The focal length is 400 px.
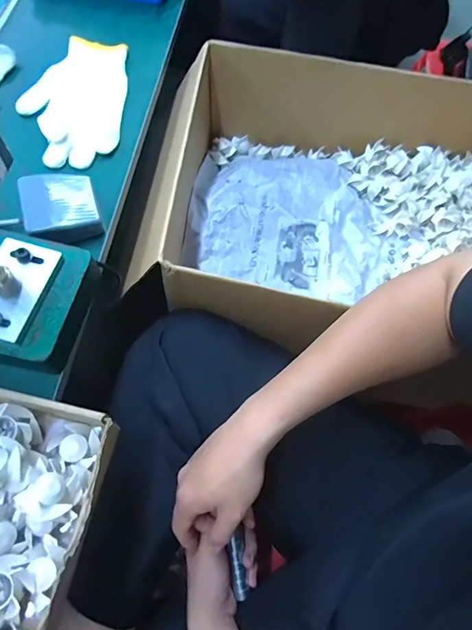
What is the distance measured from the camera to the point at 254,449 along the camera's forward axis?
36.7 cm

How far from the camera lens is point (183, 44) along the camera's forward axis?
1010mm

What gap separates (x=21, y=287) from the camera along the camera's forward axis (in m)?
0.39

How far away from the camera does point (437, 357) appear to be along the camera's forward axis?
360 mm

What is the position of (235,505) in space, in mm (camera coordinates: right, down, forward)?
(0, 176, 372)

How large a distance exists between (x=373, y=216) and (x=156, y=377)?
48.3 cm

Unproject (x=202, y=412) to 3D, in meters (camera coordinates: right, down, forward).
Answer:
(-0.037, 0.109, 0.449)

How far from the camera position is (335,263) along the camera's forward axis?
2.112 feet

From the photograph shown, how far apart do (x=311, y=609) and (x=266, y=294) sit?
35.2 centimetres

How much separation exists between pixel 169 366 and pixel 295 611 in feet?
1.01

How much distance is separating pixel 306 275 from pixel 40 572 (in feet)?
1.63

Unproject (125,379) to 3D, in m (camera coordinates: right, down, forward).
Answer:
(-0.126, 0.073, 0.459)

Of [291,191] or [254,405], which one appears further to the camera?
[291,191]

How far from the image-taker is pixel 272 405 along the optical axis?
374 millimetres

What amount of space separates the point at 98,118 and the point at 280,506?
0.56 metres

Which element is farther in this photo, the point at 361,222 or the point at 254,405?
the point at 361,222

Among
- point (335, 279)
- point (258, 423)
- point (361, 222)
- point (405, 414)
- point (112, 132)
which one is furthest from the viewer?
point (405, 414)

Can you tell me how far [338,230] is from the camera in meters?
0.67

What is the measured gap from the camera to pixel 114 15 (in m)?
0.66

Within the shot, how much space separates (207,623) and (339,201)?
24.34 inches

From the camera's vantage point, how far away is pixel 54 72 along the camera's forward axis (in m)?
0.57

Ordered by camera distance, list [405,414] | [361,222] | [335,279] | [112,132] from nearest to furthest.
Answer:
[112,132] → [335,279] → [361,222] → [405,414]
